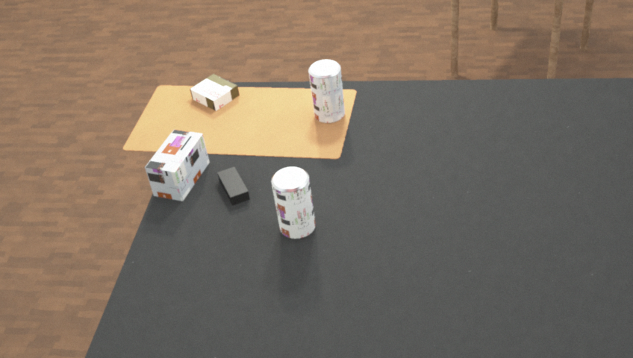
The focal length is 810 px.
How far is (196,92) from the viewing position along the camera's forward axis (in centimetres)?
181.2

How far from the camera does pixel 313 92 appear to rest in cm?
168.2

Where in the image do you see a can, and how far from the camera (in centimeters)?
[327,91], 166.4 centimeters

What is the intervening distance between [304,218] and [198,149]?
0.989 ft

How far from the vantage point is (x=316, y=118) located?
1726 mm

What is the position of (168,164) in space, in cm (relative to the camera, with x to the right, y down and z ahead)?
(-28.4, -2.8, 155.3)

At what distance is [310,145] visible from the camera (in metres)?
1.673

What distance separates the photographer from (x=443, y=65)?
3230mm

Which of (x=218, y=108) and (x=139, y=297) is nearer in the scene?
(x=139, y=297)

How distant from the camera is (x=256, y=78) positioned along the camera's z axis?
3.293 meters

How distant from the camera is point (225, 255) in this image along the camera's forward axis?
1460mm

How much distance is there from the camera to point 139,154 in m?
2.992

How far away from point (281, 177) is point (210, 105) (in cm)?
45.2

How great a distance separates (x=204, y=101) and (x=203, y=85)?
0.146 ft

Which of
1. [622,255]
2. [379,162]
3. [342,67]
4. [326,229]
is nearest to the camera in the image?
[622,255]

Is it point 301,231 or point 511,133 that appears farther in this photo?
point 511,133

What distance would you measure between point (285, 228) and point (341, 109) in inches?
14.25

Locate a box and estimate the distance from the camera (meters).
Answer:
(214,92), 1.804 meters

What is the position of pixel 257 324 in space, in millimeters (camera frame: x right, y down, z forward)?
(-96, 239, 1332)
